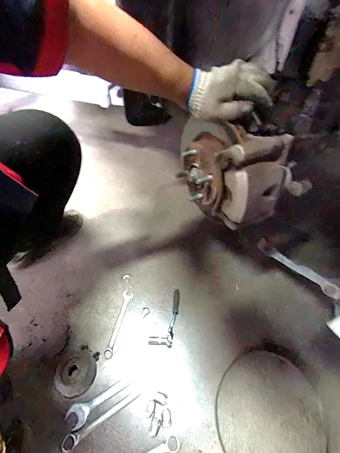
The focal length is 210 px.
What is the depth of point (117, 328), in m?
0.580
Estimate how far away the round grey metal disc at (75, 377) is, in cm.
49.3
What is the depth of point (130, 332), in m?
0.558
